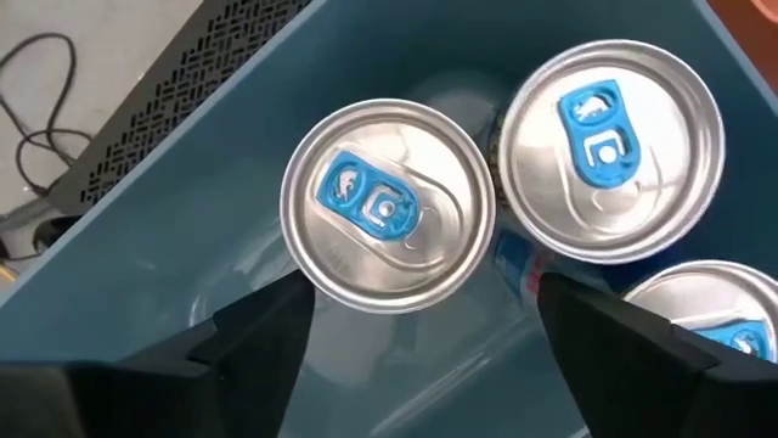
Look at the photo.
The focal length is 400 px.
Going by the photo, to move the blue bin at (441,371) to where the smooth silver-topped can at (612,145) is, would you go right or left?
Right
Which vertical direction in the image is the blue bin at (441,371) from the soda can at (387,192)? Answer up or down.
Down
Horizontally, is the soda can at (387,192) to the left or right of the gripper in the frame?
Left
